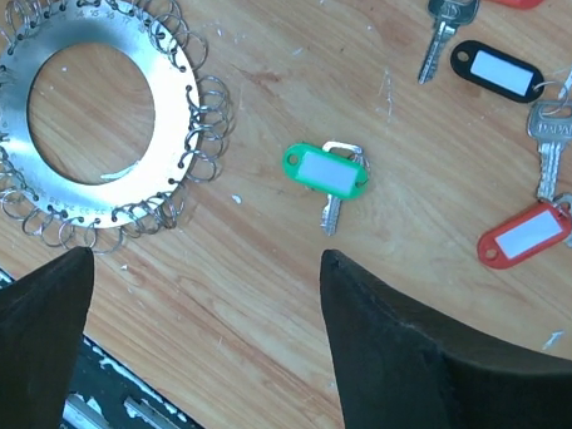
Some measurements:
Question: The black-tagged key at (498, 72) would linger in the frame longest under a pan in which direction, right or left?
(A) right (B) left
Answer: (A) right

Question: Ranking the objects by how close they appear to the image's bottom edge, closest first, does the black-tagged key at (498, 72) rank above the red-tagged key at (540, 226)?
(A) yes (B) no
Answer: (B) no

Question: From the camera's perspective, if the gripper moves sideways to knock the red-tagged key at (540, 226) aside, is the gripper side closest to the red-tagged key at (540, 226) its left or right?
(A) left (B) right
Answer: (B) right

